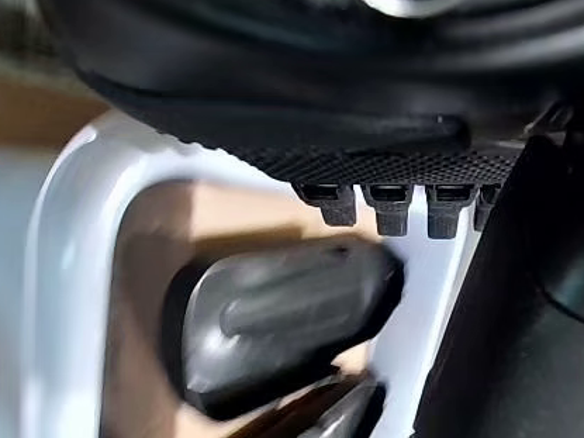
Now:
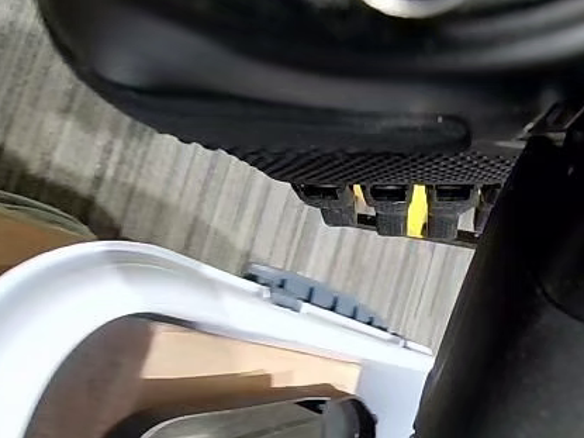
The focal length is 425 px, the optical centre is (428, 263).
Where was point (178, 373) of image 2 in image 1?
[226, 230]
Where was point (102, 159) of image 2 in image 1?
hidden
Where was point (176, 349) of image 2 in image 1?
[220, 212]
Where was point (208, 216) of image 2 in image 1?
hidden
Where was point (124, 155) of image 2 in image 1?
hidden
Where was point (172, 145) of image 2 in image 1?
hidden
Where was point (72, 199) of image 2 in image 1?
hidden
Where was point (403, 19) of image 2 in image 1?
on the gripper
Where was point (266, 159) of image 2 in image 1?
on the gripper
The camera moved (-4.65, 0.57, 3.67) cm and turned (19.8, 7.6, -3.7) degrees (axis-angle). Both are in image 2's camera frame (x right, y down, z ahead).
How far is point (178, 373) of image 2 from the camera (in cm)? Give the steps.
In image 1: (226, 230)
Lens distortion: small
Without the rotation = (226, 230) rotated by (-19.8, -7.6, 3.7) degrees = (142, 366)
Parallax in x = 142 - 178 = -36 px
Pixels from centre = 142 - 428 = -286 px
Depth = (focal length * move right - pixels from centre * move ahead) / parallax = (425 * (-4.65) - (-286) * 3.67) / (-36) = (-1976.25 - (-1049.62)) / (-36) = -926.63 / (-36) = 25.7 cm
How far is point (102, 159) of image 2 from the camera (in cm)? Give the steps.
In image 1: hidden, so can't triangulate
Depth by eye ≈ 54.8 cm
